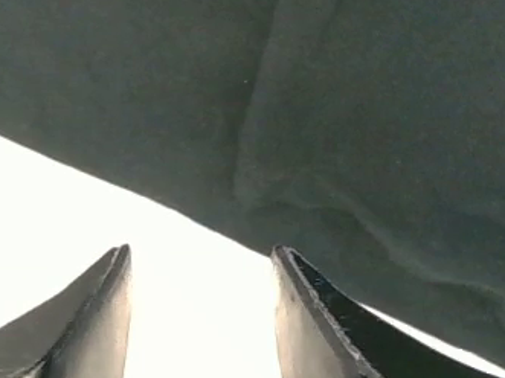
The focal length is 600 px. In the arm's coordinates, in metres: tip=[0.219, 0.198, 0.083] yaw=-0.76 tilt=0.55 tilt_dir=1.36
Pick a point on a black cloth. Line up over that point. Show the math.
Black cloth: at (374, 41)
Where the gripper would land: (261, 163)
Error right in the picture: about 0.034 m
Error up in the picture: about 0.043 m
Picture right, in the arm's axes = (cos(yaw), sin(yaw)) = (cos(-0.76), sin(-0.76)) = (0.725, -0.689)
Picture up, in the arm's axes = (-sin(yaw), cos(yaw)) = (0.689, 0.725)
Move = error right * picture right + error up * picture up = 0.034 * (0.725, -0.689) + 0.043 * (0.689, 0.725) = (0.054, 0.008) m
Goal = tip + move = (0.219, 0.198) + (0.054, 0.008) = (0.273, 0.206) m
Length of the move = sqrt(0.054^2 + 0.008^2) = 0.055 m
Lined up before moving (within 0.02 m)? 0.055 >= 0.02, so no
